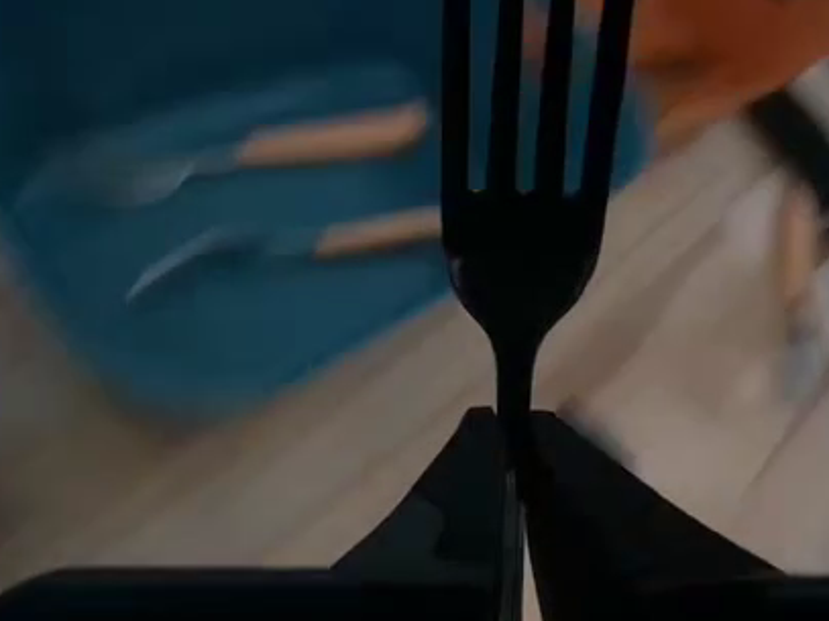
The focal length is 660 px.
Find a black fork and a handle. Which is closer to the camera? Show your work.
Black fork: pixel (524, 237), depth ≈ 10.0 cm
Handle: pixel (361, 135), depth ≈ 37.5 cm
Depths: 10.0 < 37.5
Answer: black fork
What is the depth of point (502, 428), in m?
0.098
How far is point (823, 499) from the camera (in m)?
0.438
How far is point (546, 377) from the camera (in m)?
0.382
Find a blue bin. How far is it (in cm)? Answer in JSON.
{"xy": [62, 55], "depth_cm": 26.9}
